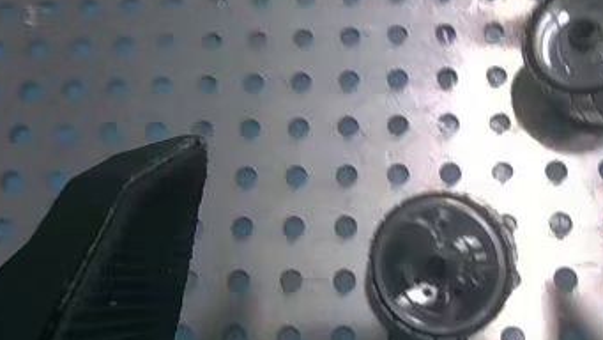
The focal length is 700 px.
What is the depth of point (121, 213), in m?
0.074
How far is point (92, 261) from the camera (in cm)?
6.8
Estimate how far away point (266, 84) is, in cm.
20.9
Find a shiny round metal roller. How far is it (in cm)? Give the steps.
Position in the image: (444, 257)
Opposite edges: (368, 270), (515, 270)
Size in the image = 515 - 368 = 147 px
True size ~ 3.7 cm
Distance from the camera = focal length * true size / size in the image = 700 * 3.7 / 147 = 17.6 cm
